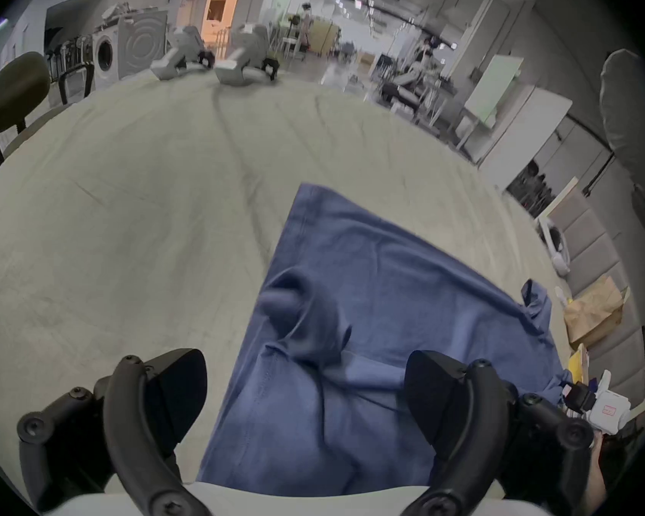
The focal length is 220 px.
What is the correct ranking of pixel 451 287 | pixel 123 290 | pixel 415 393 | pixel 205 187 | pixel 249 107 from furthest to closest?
pixel 249 107
pixel 451 287
pixel 205 187
pixel 123 290
pixel 415 393

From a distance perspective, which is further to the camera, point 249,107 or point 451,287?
point 249,107

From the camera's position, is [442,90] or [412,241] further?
[442,90]

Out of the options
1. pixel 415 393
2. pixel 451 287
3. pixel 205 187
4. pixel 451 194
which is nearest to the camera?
pixel 415 393

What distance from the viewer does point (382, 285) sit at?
199mm

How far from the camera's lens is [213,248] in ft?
0.535

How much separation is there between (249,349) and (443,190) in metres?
0.451

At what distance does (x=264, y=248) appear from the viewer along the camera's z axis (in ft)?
0.588

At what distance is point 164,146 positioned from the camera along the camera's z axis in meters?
0.205

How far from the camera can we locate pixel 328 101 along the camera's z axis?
484 millimetres

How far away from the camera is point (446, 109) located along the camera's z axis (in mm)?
3651

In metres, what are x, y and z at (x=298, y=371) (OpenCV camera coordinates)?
(-0.015, 0.076, 0.131)

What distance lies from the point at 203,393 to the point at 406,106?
3.851 meters

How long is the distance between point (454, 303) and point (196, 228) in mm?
281

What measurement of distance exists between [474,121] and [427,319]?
438.9 cm

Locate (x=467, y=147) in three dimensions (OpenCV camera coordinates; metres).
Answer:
(2.719, -1.996, 3.095)

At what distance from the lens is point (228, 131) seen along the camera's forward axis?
0.259m

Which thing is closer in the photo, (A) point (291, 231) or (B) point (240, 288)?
(B) point (240, 288)

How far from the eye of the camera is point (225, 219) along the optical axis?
18.1 centimetres

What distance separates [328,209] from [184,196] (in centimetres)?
15.0

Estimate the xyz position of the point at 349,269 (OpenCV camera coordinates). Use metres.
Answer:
(0.024, 0.010, 0.195)

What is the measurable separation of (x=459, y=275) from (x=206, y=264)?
0.934 feet

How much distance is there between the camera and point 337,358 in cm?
14.2
